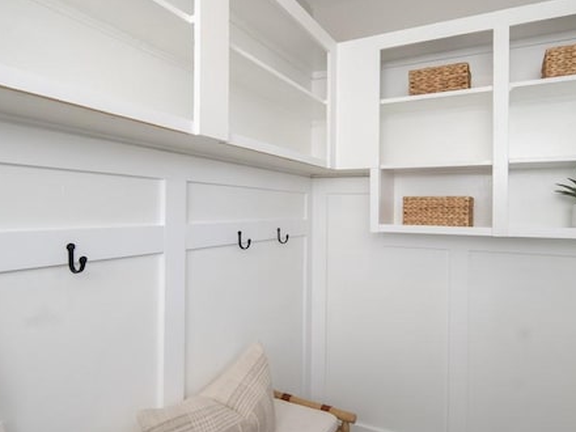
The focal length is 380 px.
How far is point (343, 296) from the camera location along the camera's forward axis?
90.3 inches

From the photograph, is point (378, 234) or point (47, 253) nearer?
point (47, 253)

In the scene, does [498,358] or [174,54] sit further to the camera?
[498,358]

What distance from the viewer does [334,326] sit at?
91.6 inches

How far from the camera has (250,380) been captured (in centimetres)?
157

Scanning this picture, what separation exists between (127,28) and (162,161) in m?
0.44

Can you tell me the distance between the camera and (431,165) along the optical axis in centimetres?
175

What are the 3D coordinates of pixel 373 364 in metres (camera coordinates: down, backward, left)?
(0.86, -2.20, -0.51)

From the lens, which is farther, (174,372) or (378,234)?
(378,234)

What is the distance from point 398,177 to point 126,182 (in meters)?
1.44

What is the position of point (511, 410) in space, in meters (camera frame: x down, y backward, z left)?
(0.97, -1.83, -1.12)

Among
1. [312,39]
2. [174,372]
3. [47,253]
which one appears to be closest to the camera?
[47,253]

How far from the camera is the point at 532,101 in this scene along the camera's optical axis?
1.74m

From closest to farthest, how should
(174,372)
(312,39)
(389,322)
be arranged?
(174,372), (312,39), (389,322)

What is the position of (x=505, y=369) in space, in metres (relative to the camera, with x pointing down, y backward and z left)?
(0.77, -1.84, -1.10)

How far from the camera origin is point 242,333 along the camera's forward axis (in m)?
1.81

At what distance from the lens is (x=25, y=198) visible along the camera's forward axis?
103 centimetres

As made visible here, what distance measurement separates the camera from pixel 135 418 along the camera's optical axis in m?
1.32

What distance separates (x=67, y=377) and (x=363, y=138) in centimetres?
153

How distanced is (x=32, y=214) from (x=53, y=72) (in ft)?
1.30

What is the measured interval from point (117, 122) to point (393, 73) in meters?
1.64

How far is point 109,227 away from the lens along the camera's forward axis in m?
1.21

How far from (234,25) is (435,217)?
129 centimetres
